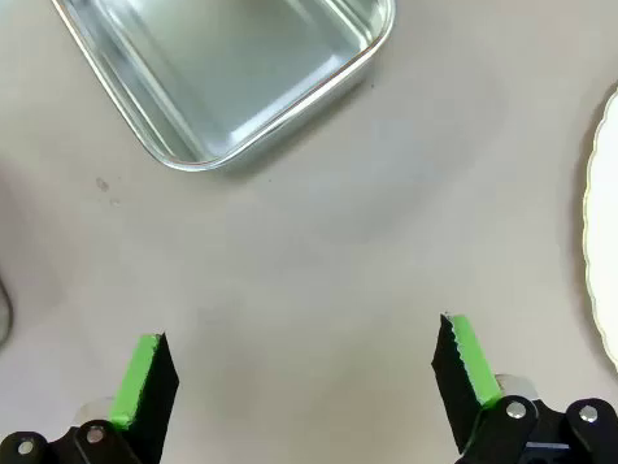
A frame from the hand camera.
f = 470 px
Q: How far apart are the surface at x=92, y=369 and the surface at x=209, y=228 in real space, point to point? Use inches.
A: Straight line: 4.4 in.
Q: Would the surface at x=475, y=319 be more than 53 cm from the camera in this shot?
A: no
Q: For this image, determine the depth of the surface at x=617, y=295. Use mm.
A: Maybe 211 mm.
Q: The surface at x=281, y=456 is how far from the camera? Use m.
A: About 0.237 m.
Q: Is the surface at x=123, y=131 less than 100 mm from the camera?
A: no
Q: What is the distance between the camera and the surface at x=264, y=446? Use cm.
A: The depth is 23.8 cm.
